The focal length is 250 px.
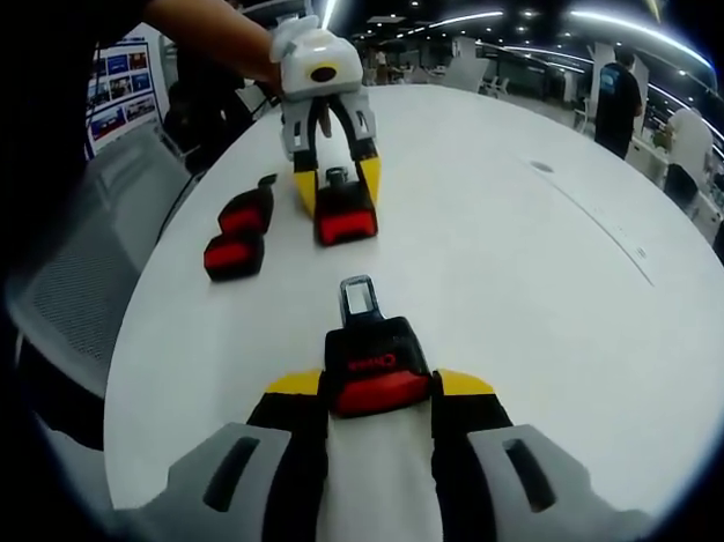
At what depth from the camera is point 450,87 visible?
1.238 meters

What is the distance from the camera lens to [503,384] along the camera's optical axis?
10.8 centimetres

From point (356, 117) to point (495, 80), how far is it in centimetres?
593.7

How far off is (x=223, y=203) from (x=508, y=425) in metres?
0.375

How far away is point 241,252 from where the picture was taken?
7.05 inches

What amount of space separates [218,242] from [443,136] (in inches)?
16.37

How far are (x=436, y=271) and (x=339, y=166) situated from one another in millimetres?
219

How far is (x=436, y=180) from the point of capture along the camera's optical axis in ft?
0.872

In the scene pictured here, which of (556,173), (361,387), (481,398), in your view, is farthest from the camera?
(556,173)

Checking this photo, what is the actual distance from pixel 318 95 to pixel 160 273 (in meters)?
0.263

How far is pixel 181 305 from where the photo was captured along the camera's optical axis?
176 millimetres

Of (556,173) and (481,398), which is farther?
(556,173)

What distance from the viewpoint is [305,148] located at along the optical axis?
8.56 inches

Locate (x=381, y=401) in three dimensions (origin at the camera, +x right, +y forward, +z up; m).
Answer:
(0.008, 0.102, -0.061)

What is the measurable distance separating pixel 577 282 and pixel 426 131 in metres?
0.408

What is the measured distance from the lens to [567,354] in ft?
0.356

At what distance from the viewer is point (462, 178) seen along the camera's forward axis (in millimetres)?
268

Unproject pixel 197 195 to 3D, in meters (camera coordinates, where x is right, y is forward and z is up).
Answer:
(-0.299, 0.354, 0.134)

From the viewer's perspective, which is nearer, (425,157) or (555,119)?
(425,157)

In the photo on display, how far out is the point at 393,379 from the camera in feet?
0.340

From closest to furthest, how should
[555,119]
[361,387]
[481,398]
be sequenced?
[481,398] < [361,387] < [555,119]

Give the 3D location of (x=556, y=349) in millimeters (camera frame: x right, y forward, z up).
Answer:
(124, 113, -51)

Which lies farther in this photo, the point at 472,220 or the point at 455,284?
the point at 472,220
